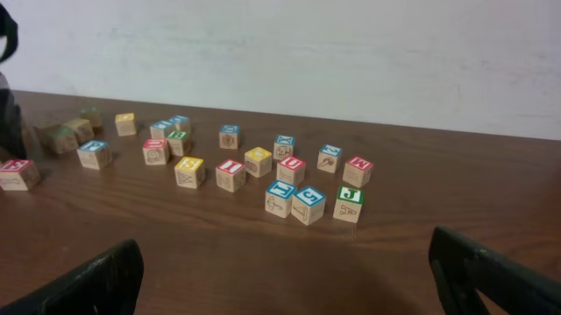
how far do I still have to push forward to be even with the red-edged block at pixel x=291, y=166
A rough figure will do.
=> Something like 0.28 m.
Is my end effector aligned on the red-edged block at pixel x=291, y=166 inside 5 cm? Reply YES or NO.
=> NO
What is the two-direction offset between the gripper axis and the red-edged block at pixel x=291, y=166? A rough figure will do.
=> The gripper should go 0.02 m right and 0.10 m down.
